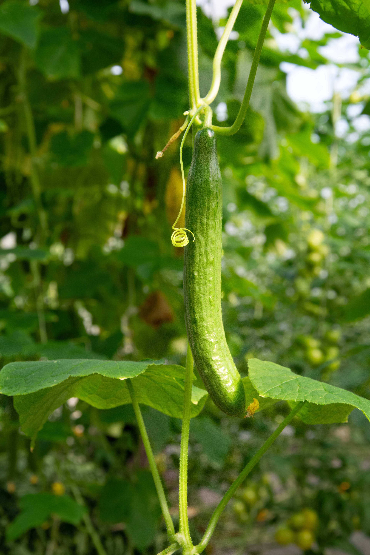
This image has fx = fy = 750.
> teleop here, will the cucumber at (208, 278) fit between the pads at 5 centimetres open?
yes
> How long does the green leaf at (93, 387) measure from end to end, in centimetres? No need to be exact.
19 centimetres
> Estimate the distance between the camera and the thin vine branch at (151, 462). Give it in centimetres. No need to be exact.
63 centimetres
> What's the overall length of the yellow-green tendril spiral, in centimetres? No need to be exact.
12 centimetres
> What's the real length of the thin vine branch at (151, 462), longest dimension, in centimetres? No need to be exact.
14 centimetres
